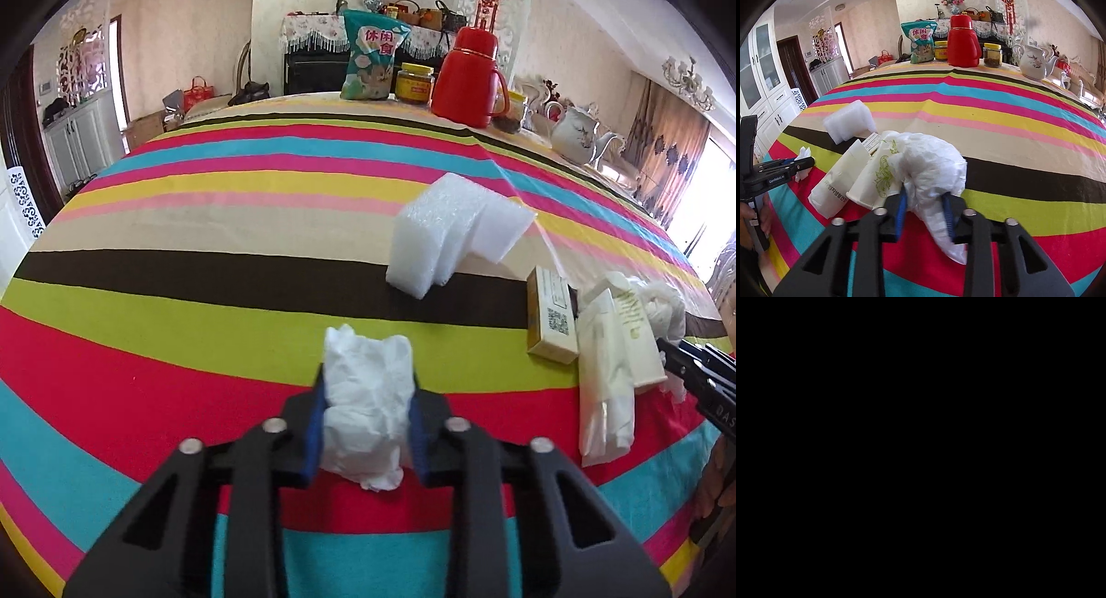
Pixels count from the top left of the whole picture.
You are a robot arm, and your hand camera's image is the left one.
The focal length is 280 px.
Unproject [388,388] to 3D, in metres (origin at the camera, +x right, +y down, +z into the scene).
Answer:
(0.008, 0.031, 0.100)

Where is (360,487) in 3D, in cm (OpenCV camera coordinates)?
(-0.3, 7.6, 9.9)

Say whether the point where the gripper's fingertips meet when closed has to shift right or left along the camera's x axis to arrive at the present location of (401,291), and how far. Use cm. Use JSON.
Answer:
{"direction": "right", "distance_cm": 2.1}

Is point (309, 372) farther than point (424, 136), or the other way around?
point (424, 136)

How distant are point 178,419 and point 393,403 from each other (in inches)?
3.99

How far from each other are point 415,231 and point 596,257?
246 millimetres

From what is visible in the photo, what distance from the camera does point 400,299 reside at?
0.166 m

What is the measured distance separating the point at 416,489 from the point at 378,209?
198 mm

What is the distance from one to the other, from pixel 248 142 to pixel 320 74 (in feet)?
5.960

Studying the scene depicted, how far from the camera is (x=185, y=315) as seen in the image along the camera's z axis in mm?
142

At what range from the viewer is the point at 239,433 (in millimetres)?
107

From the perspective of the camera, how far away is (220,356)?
129 mm

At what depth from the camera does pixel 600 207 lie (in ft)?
1.113

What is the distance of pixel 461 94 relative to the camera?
17.23 inches

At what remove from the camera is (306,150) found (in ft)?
0.969

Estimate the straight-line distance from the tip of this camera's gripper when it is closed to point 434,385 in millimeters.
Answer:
34

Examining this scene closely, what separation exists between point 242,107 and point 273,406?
61.3cm

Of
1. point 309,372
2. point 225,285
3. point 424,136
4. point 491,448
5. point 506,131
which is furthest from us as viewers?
point 506,131

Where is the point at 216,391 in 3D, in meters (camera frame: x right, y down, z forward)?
(-0.072, 0.042, 0.118)

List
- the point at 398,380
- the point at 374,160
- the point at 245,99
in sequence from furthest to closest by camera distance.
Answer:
the point at 245,99 > the point at 374,160 > the point at 398,380

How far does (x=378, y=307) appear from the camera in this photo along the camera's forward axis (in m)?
0.160

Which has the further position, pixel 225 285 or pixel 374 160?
pixel 374 160

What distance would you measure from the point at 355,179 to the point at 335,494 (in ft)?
0.828

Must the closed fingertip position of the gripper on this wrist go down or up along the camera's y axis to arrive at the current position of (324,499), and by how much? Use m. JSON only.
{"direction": "down", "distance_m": 0.045}

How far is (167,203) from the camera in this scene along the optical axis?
21.3cm

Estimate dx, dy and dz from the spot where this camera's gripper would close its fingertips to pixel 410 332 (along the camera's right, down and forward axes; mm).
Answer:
(24, -19, 21)

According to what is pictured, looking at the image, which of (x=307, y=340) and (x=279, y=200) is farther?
(x=279, y=200)
